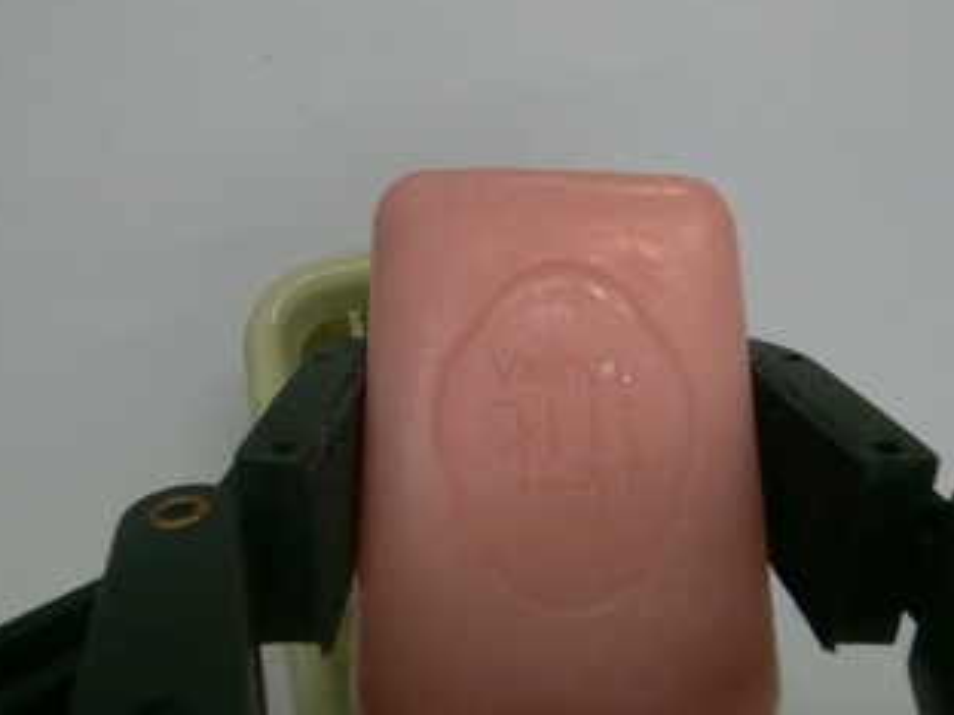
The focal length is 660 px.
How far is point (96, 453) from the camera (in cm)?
16.6
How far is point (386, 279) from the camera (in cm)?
7.9
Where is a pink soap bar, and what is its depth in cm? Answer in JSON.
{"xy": [564, 554], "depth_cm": 6.9}
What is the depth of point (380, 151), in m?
0.21
